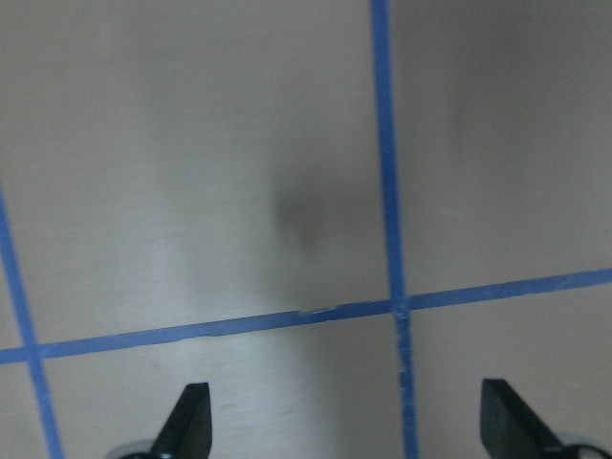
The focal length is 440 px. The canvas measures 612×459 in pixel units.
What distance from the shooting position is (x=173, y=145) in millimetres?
268

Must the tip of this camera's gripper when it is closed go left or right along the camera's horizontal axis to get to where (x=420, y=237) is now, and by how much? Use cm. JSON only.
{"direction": "right", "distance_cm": 5.8}

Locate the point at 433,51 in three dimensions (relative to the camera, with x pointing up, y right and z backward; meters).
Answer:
(0.105, 0.073, -0.258)

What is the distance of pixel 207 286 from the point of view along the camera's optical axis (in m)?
0.286

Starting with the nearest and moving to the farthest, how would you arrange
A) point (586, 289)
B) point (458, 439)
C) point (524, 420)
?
point (524, 420)
point (586, 289)
point (458, 439)

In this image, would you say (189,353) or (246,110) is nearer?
(246,110)

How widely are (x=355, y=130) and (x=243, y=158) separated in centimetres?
7.0

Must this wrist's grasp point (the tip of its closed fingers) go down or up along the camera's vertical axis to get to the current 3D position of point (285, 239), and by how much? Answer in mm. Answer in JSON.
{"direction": "up", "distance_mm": 52}

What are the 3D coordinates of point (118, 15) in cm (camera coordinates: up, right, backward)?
(12.3, -10.9, -25.2)

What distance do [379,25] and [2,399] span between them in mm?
344

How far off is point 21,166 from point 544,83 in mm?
319

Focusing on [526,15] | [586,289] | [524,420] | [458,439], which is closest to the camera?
[524,420]

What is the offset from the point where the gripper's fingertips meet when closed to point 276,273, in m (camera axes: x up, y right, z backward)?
(0.030, -0.033, -0.125)

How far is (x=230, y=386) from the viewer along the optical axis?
0.300m

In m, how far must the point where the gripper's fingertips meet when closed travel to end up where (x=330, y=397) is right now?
0.153

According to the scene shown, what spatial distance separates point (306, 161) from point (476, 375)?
18.5 centimetres

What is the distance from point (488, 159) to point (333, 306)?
13.4 centimetres

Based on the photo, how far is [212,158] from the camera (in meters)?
0.269

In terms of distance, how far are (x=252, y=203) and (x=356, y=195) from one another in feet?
0.211

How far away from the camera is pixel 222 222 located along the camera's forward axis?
0.277 metres

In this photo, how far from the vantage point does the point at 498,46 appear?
0.259 metres

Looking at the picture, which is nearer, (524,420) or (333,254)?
(524,420)

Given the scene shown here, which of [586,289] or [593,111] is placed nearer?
[593,111]

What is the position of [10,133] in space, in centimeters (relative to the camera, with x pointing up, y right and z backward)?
(5.9, -17.8, -26.5)

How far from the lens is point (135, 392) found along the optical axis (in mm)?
300

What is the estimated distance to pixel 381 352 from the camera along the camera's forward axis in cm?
29.7

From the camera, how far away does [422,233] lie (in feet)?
0.921
